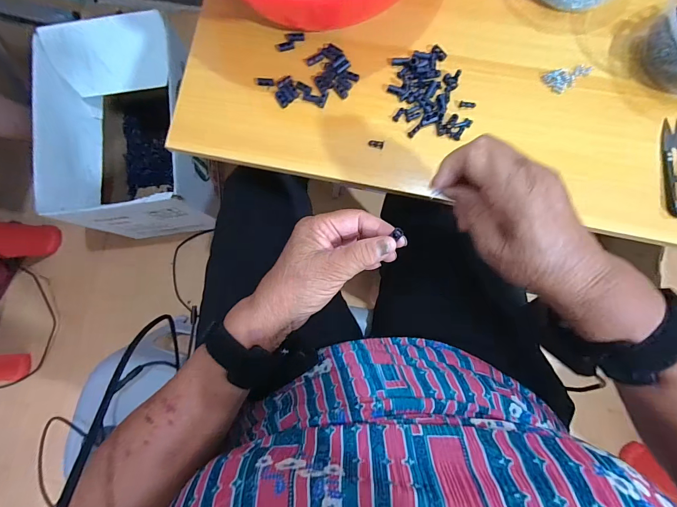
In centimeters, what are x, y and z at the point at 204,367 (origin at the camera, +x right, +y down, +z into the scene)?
(-10.1, 8.5, 24.1)

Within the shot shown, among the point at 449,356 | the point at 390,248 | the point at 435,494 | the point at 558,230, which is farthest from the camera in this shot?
the point at 449,356

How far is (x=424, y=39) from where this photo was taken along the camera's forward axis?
376 mm

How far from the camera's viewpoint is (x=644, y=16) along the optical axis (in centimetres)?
37.0

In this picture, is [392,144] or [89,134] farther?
[89,134]

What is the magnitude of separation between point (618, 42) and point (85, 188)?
3.042ft

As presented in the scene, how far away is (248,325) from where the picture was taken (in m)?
0.247

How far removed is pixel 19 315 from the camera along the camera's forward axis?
83.7cm

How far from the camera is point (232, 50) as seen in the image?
0.378 metres

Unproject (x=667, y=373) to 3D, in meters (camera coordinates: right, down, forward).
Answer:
(0.206, 0.075, 0.216)

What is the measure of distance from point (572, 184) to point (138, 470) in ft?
1.558

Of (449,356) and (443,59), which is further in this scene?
(443,59)

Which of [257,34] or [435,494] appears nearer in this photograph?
[435,494]

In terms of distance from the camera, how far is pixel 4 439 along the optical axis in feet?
3.458

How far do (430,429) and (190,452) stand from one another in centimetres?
17.1

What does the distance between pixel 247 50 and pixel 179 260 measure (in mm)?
649

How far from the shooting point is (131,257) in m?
0.938

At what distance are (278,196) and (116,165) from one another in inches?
26.28

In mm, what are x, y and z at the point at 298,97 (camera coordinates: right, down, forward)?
(-46, -177, 370)

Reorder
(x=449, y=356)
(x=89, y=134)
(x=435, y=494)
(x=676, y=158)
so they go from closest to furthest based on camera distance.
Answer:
(x=435, y=494) → (x=449, y=356) → (x=676, y=158) → (x=89, y=134)

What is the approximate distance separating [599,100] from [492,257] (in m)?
0.268

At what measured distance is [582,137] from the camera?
1.198 feet

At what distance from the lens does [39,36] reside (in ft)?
2.109
